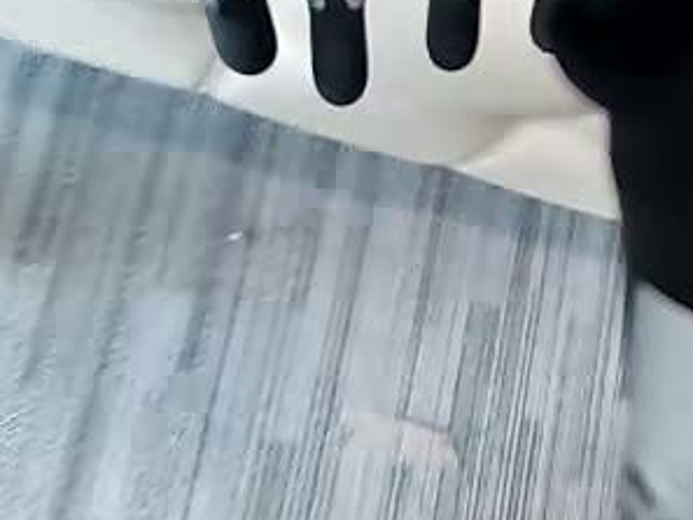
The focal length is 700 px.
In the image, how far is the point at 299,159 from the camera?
63.1 centimetres

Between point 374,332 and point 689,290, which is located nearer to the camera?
point 689,290

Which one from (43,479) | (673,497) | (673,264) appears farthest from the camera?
(43,479)

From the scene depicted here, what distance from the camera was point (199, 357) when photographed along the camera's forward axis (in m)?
0.61

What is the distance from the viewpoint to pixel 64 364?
58.1 centimetres

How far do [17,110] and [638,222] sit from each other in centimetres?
57.6

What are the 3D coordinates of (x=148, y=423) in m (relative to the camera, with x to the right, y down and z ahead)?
(-0.157, 0.129, 0.595)

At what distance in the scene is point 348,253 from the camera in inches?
25.47

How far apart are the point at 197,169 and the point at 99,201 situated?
8.1 cm

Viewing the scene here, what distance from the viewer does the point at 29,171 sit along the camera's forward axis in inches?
22.98

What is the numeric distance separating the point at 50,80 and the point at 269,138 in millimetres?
179

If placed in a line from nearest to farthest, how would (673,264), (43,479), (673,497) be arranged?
(673,264), (673,497), (43,479)

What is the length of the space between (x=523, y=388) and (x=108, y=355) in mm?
386

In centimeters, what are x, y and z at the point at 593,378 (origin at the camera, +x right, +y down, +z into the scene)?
(26.0, 12.4, 73.0)

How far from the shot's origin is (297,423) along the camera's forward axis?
2.062 ft

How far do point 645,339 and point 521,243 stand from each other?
0.59 meters

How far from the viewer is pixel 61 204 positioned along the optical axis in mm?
589

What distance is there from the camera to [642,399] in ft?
0.44

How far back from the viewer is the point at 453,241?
0.68 meters

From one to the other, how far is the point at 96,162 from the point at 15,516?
274 millimetres

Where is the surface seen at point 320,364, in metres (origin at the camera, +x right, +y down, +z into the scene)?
(-0.022, 0.092, 0.636)

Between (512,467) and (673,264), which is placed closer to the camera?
(673,264)

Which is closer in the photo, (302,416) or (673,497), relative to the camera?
(673,497)
